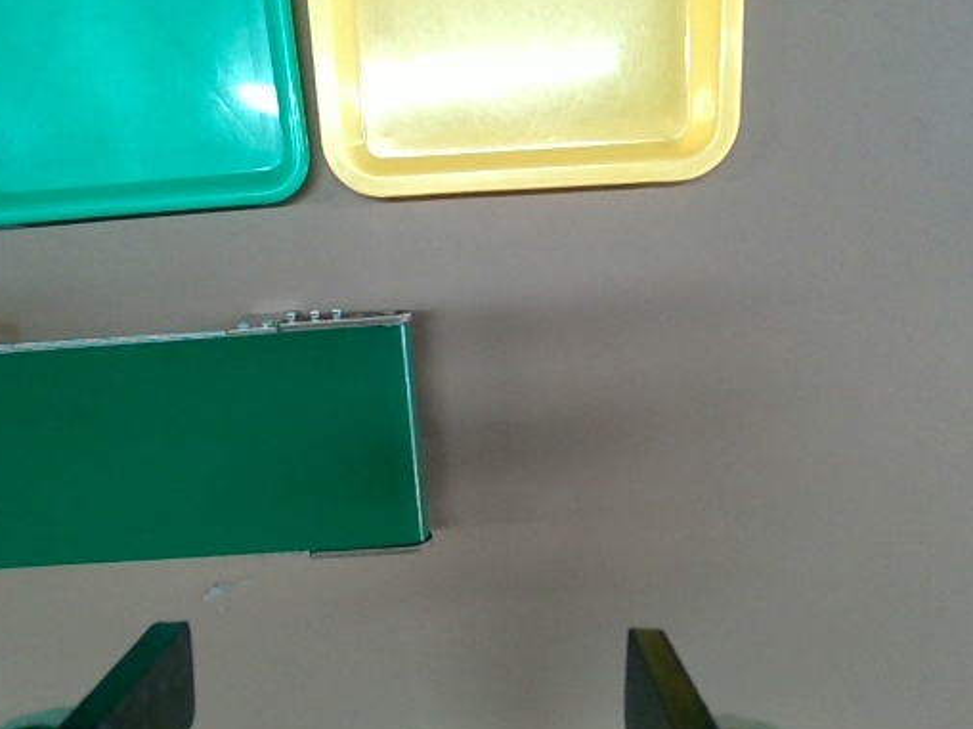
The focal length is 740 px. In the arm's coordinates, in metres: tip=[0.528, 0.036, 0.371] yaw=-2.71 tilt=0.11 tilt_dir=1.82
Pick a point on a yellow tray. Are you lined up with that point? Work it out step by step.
Yellow tray: pixel (501, 52)
Spot straight below the gripper: (455, 343)
Error right in the picture ≈ 0.032 m
Error up in the picture ≈ 0.193 m
Picture right, in the arm's axes = (cos(yaw), sin(yaw)) = (cos(-2.71), sin(-2.71)) = (-0.908, -0.418)
Picture up, in the arm's axes = (-sin(yaw), cos(yaw)) = (0.418, -0.908)
Move = error right · picture right + error up · picture up = 0.032 · (-0.908, -0.418) + 0.193 · (0.418, -0.908) = (0.052, -0.189) m
Goal = tip + move = (0.528, 0.036) + (0.052, -0.189) = (0.580, -0.153) m
Length of the move = √(0.052² + (-0.189)²) = 0.196 m
Lined up (within 0.02 m)? 0.196 ≥ 0.02, so no
